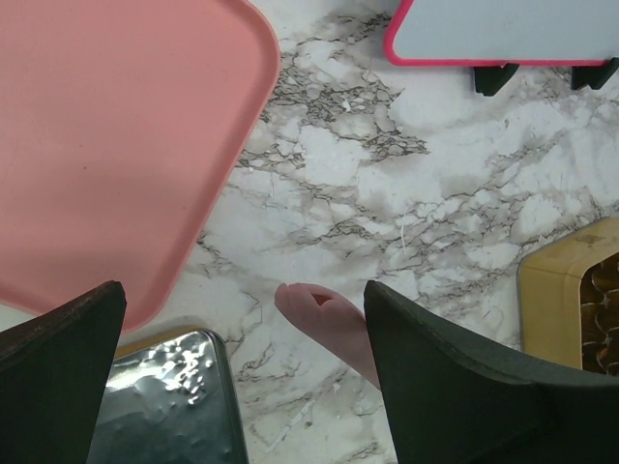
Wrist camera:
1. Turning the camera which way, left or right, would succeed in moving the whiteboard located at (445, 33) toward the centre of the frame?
Right.
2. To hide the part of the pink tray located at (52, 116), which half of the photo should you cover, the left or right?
Left.
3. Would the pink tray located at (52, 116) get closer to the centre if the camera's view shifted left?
Yes.
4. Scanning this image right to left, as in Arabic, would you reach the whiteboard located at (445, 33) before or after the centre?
Before.
